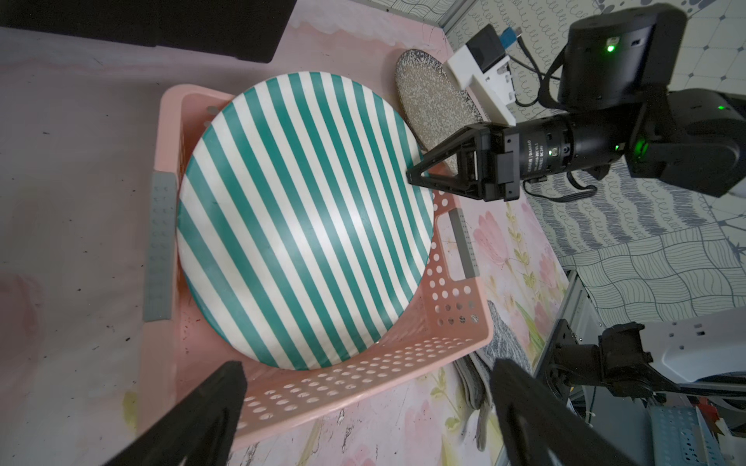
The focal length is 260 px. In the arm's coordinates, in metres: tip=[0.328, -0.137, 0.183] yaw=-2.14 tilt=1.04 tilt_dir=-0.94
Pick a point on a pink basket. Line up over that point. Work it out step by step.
Pink basket: pixel (431, 335)
Going straight down, the gripper lands at: (264, 369)
Offset right in the image ≈ 0.191 m
Offset up in the image ≈ 0.034 m
Image right, in the arm's axes = (cos(yaw), sin(yaw)) = (cos(-2.14), sin(-2.14)) = (-0.539, -0.842)
Image up, in the arm's axes = (-sin(yaw), cos(yaw)) = (0.842, -0.539)
Move = offset right × image right + offset up × image up = 0.191 × (-0.539, -0.842) + 0.034 × (0.842, -0.539) = (-0.074, -0.179) m
Goal = tip + move = (0.328, -0.137) + (-0.074, -0.179) = (0.254, -0.316) m
Distance to move = √((-0.074)² + (-0.179)²) = 0.194 m
Lined up already (within 0.02 m)? 0.194 ≥ 0.02, so no
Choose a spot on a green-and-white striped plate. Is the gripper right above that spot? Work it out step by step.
Green-and-white striped plate: pixel (304, 232)
Going straight down, the gripper lands at: (264, 369)
Offset right in the image ≈ 0.005 m
Offset up in the image ≈ 0.100 m
Image right, in the arm's axes = (cos(yaw), sin(yaw)) = (cos(-2.14), sin(-2.14)) = (-0.539, -0.842)
Image up, in the arm's axes = (-sin(yaw), cos(yaw)) = (0.842, -0.539)
Move = offset right × image right + offset up × image up = 0.005 × (-0.539, -0.842) + 0.100 × (0.842, -0.539) = (0.082, -0.058) m
Goal = tip + move = (0.328, -0.137) + (0.082, -0.058) = (0.410, -0.195) m
Distance to move = √(0.082² + (-0.058)²) = 0.100 m
Lined up (within 0.02 m)? 0.100 ≥ 0.02, so no
